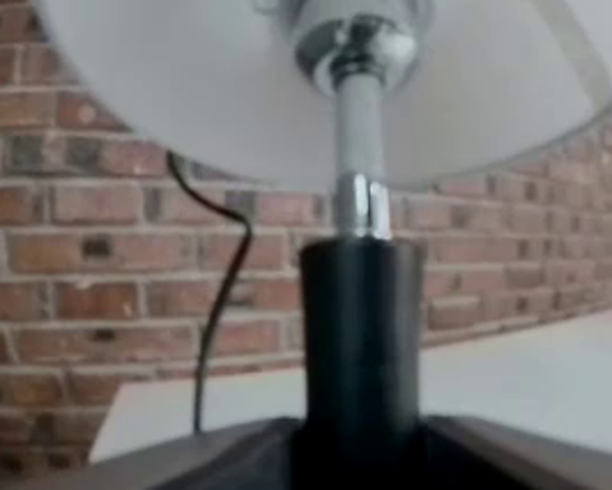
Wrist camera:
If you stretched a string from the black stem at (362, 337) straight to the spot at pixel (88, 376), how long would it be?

44.6 cm

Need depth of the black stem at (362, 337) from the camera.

8.9 cm

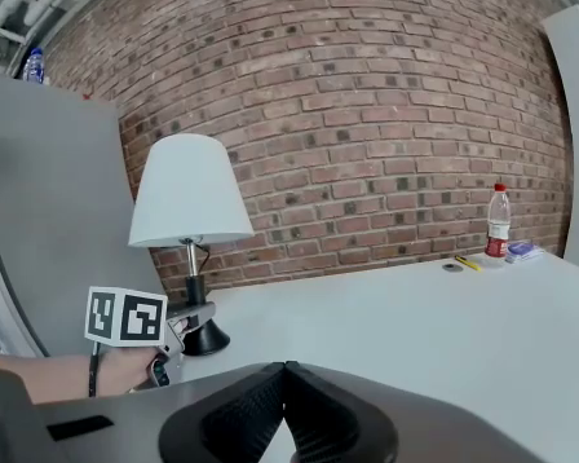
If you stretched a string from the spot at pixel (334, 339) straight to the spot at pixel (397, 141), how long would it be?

61.2 cm

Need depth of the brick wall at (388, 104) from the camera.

55.0 cm

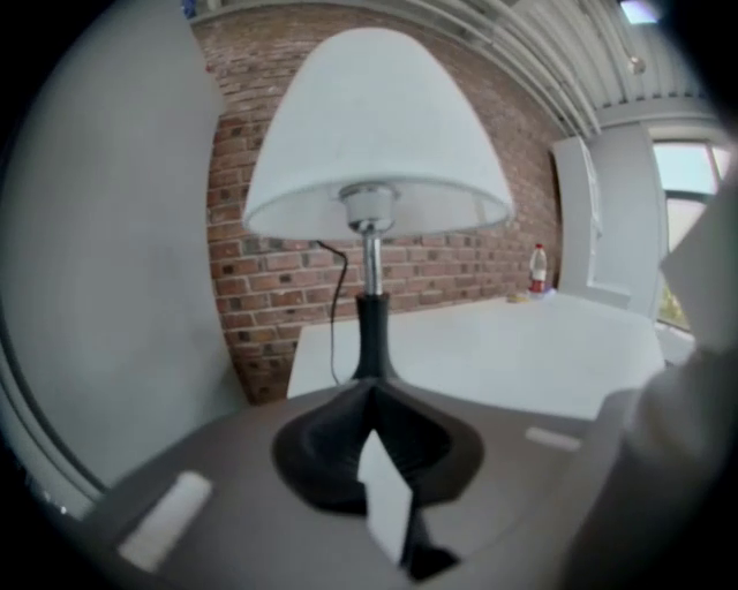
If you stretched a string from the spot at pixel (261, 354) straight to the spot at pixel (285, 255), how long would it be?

35.0 cm

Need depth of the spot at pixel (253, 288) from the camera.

48.1 cm

